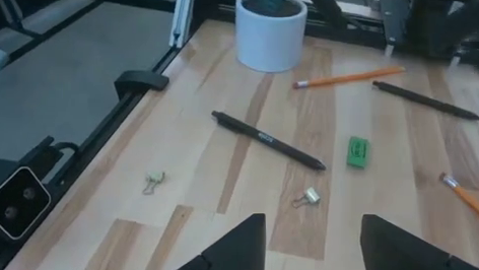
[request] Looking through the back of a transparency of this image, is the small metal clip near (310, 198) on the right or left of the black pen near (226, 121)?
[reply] left
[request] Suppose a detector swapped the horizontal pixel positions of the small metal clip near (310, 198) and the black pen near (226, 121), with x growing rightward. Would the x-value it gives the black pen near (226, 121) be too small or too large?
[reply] too large
